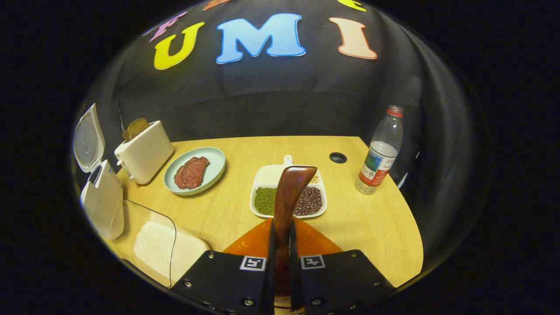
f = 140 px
**Question:** What's the distance between the point at column 390, row 145 and the point at column 263, row 200, in inches? Roughly is fine.
**Answer:** roughly 11 inches

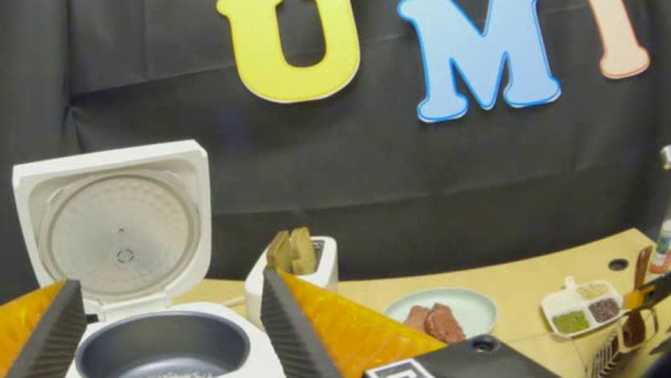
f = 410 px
**Question:** What's the distance between the point at column 59, row 202 and the point at column 298, row 107, in inches? Roughly is fine.
**Answer:** roughly 25 inches

